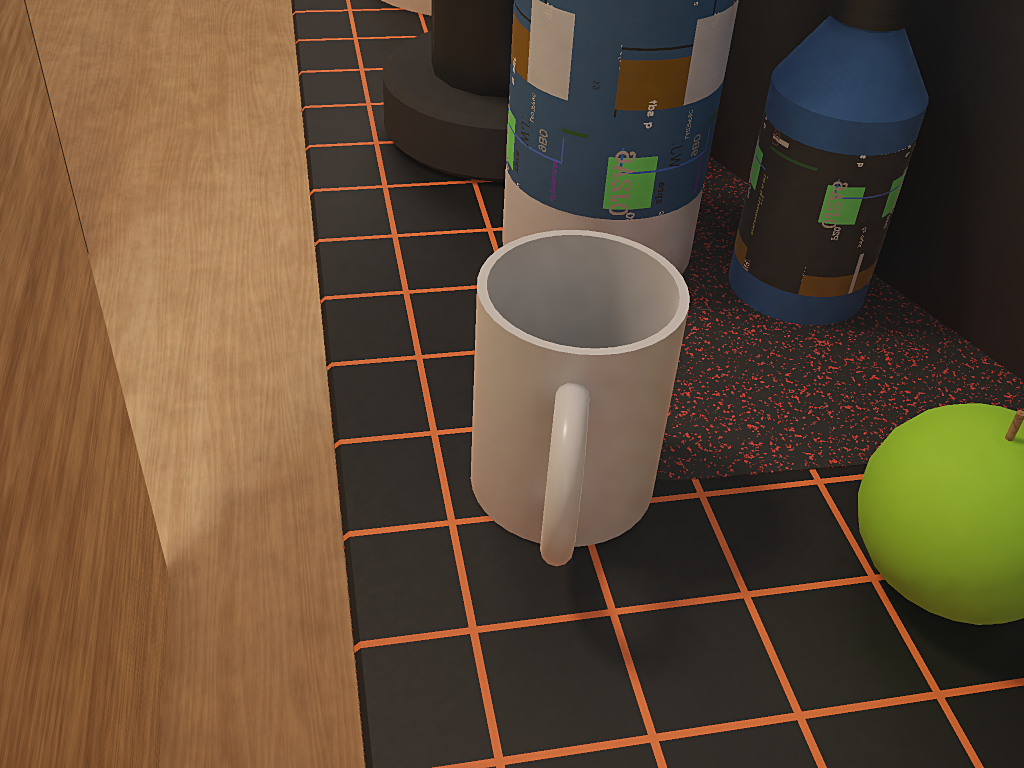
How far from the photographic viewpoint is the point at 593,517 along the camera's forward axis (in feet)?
1.147

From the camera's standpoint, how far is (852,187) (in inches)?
16.32

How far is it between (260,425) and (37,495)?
0.833 metres

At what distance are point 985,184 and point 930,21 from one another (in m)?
0.068

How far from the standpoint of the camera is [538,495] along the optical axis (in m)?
0.344

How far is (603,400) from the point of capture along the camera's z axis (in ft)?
1.036

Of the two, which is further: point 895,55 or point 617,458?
point 895,55

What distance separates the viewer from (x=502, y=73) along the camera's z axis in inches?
20.59

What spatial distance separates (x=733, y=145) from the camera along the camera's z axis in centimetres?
54.9

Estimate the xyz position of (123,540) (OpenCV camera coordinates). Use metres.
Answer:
(-0.410, 0.165, 1.128)

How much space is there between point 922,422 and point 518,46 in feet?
0.697

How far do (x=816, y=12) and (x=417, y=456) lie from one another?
269 mm

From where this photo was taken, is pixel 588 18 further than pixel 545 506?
Yes

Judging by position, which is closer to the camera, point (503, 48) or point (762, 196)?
point (762, 196)

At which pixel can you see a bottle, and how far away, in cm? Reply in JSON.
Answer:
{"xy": [829, 165], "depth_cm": 41.0}

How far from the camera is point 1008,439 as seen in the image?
1.029ft

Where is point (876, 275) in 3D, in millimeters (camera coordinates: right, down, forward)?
(167, -50, 490)

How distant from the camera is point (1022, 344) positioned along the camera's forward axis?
0.432m
